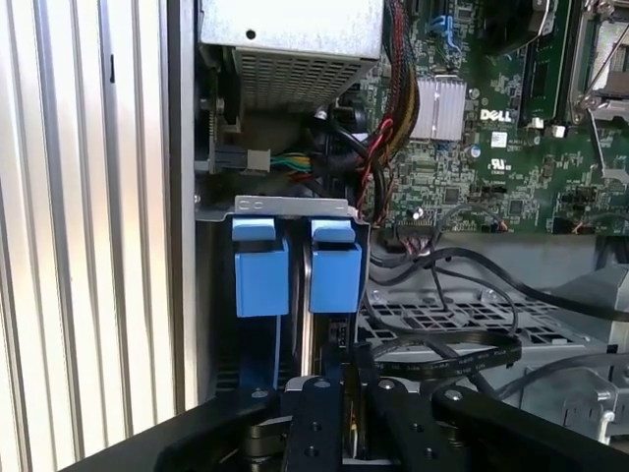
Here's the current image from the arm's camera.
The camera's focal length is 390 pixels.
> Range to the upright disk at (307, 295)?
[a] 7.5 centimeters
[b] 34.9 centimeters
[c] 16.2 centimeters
c
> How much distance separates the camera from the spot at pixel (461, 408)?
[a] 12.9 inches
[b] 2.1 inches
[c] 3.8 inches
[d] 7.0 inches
c
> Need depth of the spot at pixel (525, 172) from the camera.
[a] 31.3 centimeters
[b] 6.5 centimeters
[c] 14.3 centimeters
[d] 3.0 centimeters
a
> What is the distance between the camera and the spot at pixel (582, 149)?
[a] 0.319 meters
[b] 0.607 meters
a
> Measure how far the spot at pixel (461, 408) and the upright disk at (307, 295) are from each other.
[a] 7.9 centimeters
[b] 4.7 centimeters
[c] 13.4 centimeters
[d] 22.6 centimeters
a
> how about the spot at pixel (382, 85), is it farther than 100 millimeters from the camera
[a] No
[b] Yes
b
